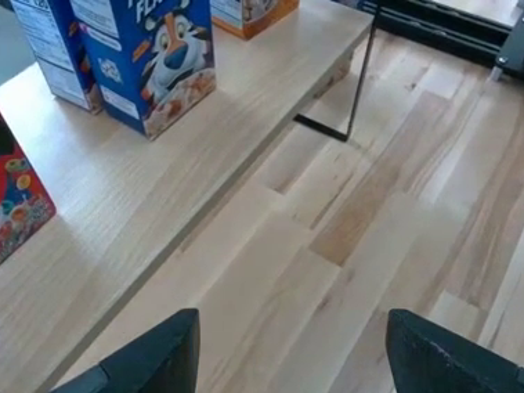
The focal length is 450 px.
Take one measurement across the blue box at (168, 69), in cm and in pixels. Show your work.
Real size ~ 8.0 cm
Endpoints: (94, 69), (213, 69)
Apparent size = 213 - 94 = 119 px
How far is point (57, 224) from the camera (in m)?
0.27
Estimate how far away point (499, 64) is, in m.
0.56
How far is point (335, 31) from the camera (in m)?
0.38
